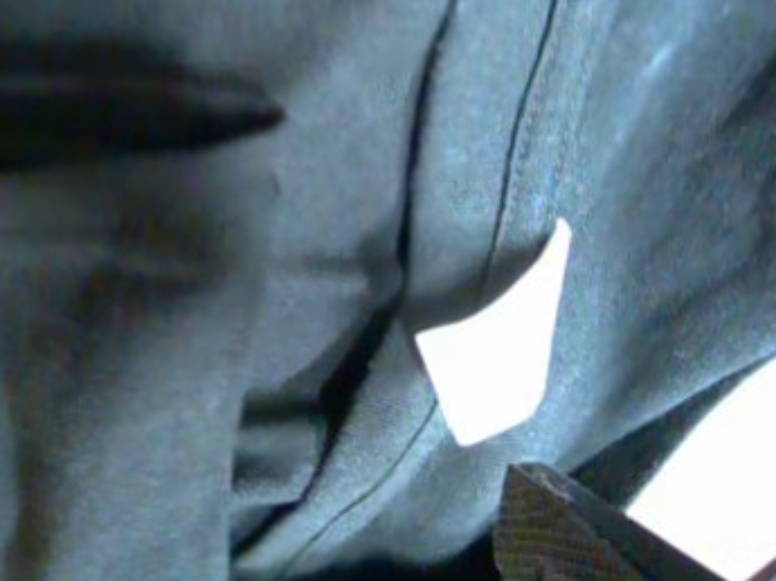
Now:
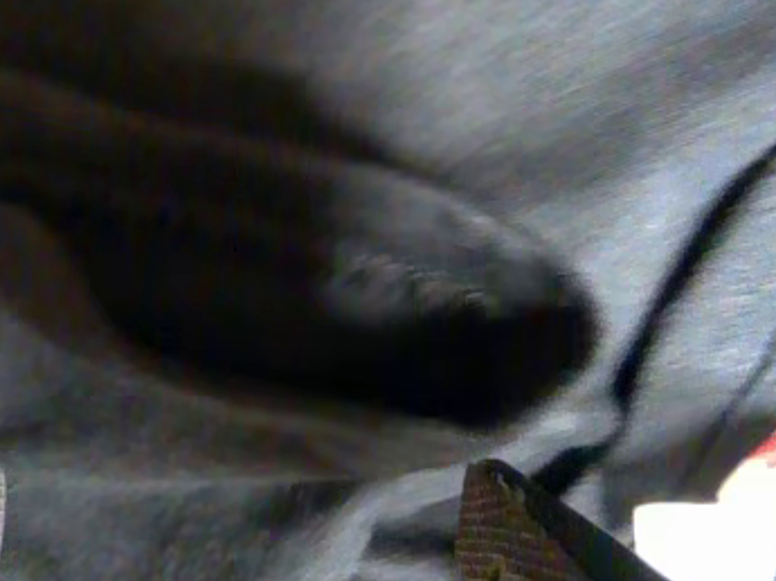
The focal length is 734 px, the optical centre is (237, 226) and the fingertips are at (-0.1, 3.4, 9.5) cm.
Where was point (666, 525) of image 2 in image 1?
[444, 346]
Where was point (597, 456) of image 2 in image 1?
[395, 307]
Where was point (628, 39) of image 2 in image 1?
out of view
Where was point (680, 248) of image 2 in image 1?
[405, 129]
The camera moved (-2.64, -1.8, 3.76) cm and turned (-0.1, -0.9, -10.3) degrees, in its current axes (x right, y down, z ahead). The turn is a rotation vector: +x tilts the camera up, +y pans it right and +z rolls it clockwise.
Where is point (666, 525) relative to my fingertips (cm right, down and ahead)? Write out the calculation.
In image 1: (444, 346)
Lens distortion: small
With the camera's turn undone = (444, 346) rotated by (0.1, 0.9, 10.3) degrees = (432, 381)
Shift in x = 432 - 666 = -234 px
Pixels from centre = 432 - 237 = 195 px
Depth = (focal length * move right - pixels from centre * move ahead) / shift = (734 * (-2.64) - 195 * 3.76) / (-234) = (-1937.76 - 733.2) / (-234) = -2670.96 / (-234) = 11.4 cm
Right of the camera = (x - centre x) * depth / focal length = (666 - 237) * 11.4 / 734 = 6.7 cm
Down from the camera = (y - centre y) * depth / focal length = (525 - 226) * 11.4 / 734 = 4.6 cm
From the fingertips = (right, down, depth) - fingertips = (6.7, 4.6, 11.4) - (-0.1, 3.4, 9.5) = (6.8, 1.2, 1.9) cm
Is that point where the fingertips would close? no
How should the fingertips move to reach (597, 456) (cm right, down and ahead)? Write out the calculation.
In image 1: (395, 307)
Lens distortion: small
With the camera's turn undone = (395, 307) rotated by (0.1, 0.9, 10.3) degrees = (390, 334)
Shift in x = 390 - 597 = -207 px
Pixels from centre = 390 - 237 = 153 px
Depth = (focal length * move right - pixels from centre * move ahead) / shift = (734 * (-2.64) - 153 * 3.76) / (-207) = (-1937.76 - 575.28) / (-207) = -2513.04 / (-207) = 12.1 cm
Right of the camera = (x - centre x) * depth / focal length = (597 - 237) * 12.1 / 734 = 5.9 cm
Down from the camera = (y - centre y) * depth / focal length = (456 - 226) * 12.1 / 734 = 3.8 cm
From the fingertips = (right, down, depth) - fingertips = (5.9, 3.8, 12.1) - (-0.1, 3.4, 9.5) = (6.0, 0.4, 2.6) cm
Is that point where the fingertips would close? no
